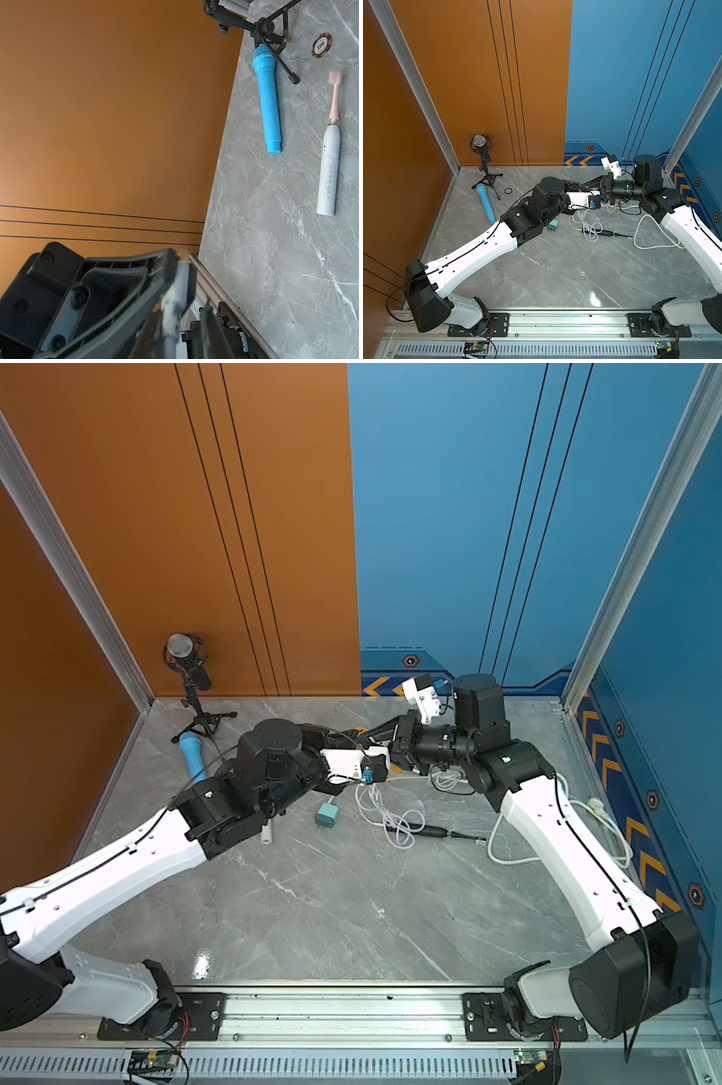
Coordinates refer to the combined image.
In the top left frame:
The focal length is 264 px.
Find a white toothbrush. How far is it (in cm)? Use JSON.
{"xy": [328, 174], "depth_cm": 41.3}
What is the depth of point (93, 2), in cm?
63.6
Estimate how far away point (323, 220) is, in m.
0.433
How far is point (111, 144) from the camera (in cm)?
71.3
